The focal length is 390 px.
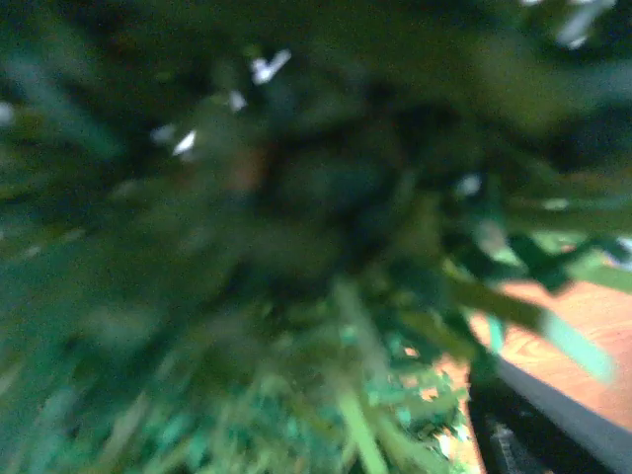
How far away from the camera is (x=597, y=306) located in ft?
2.151

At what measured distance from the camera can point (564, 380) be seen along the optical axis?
0.531 metres

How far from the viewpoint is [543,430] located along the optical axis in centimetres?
5.9

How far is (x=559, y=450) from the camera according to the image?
5.4cm

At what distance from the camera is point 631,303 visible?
2.227 feet

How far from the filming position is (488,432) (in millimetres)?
67
